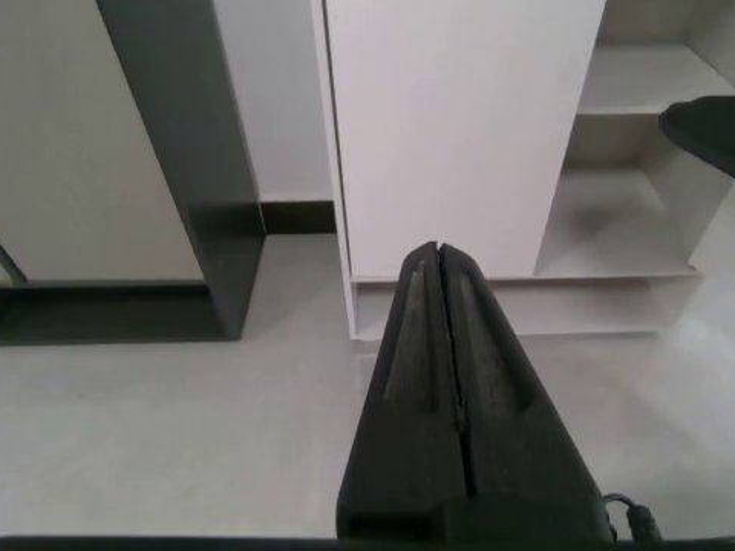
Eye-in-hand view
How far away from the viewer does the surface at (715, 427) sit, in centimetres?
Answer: 59.6 centimetres.
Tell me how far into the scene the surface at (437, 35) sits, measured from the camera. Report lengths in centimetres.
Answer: Around 41.6 centimetres.
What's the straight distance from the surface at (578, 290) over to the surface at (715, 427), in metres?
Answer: 0.244 metres
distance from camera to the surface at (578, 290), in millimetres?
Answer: It's roughly 720 millimetres from the lens.
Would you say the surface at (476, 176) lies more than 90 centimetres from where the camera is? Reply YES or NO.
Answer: NO
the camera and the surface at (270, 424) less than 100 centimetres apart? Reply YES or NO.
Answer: YES
